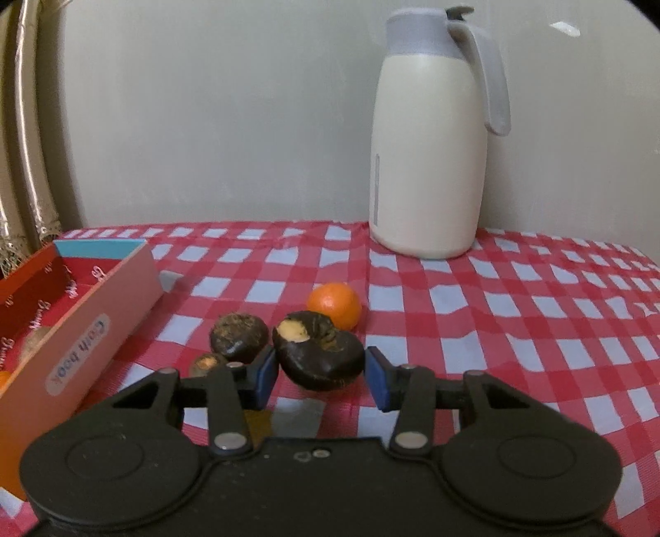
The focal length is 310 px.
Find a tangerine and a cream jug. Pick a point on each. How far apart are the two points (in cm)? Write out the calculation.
Tangerine: pixel (335, 305), depth: about 20.4 cm
Cream jug: pixel (428, 165), depth: about 26.5 cm
Gap in the image plane: about 15.5 cm
Depth gap = 26.5 - 20.4 = 6.1 cm
Distance = sqrt(gap in the image plane^2 + depth gap^2) = sqrt(15.5^2 + 6.1^2) = 16.7 cm
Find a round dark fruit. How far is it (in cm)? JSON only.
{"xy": [239, 336], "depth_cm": 19.1}
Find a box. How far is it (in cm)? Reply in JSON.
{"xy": [83, 331], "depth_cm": 16.3}
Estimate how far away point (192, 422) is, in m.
0.154
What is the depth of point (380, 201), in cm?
31.5
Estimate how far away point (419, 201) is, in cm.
28.5
